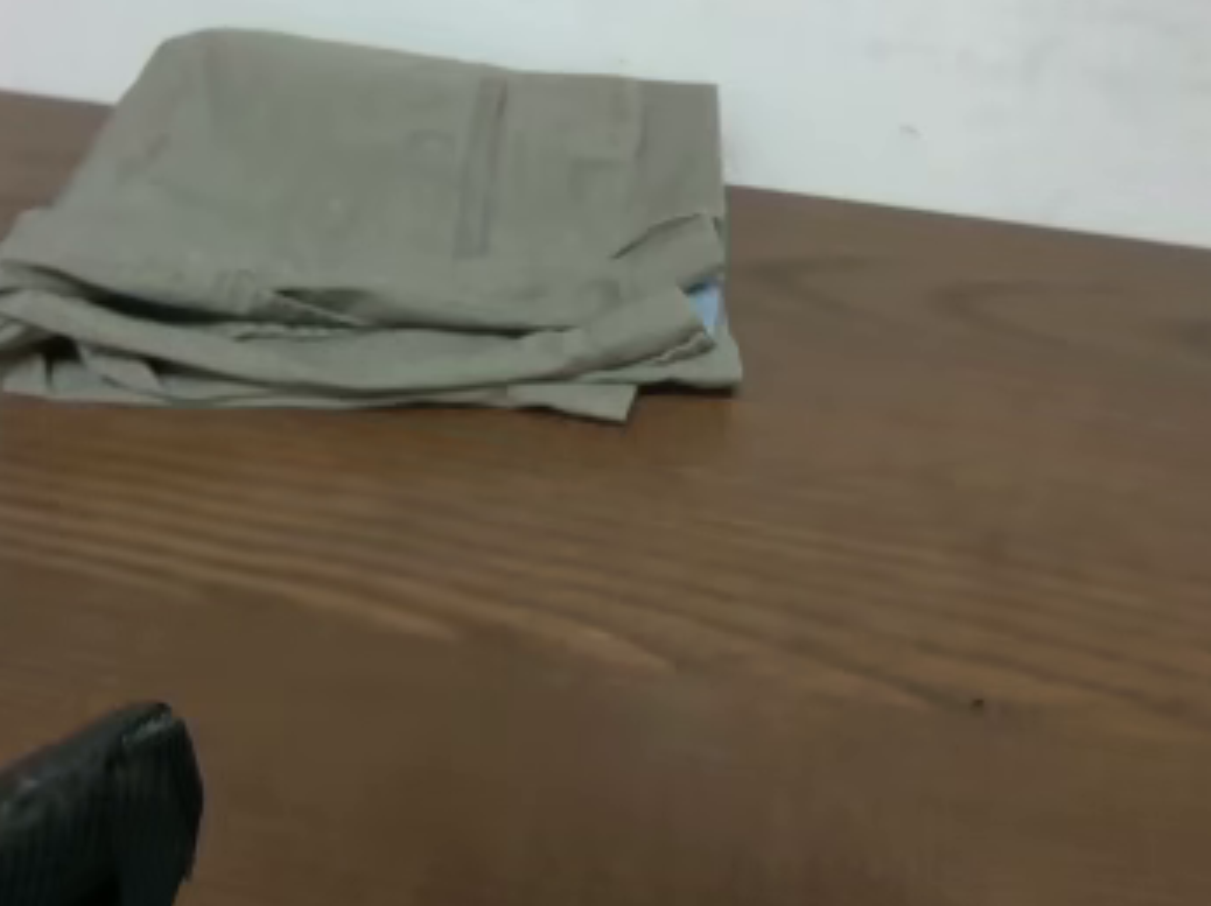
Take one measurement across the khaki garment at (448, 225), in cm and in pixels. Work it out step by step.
Real size ≈ 27.4 cm
Endpoints: (29, 212), (722, 235)
Apparent size = sqrt((722 - 29)^2 + (235 - 212)^2) = 693 px
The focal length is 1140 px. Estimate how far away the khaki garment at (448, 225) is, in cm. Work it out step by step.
Depth = focal length * real size / apparent size = 1140 * 27.4 / 693 = 45.1 cm
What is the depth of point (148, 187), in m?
0.472
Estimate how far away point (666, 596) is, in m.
0.348
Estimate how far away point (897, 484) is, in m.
0.408
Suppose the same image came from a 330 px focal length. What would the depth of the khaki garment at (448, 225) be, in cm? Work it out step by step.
Depth = focal length * real size / apparent size = 330 * 27.4 / 693 = 13.0 cm
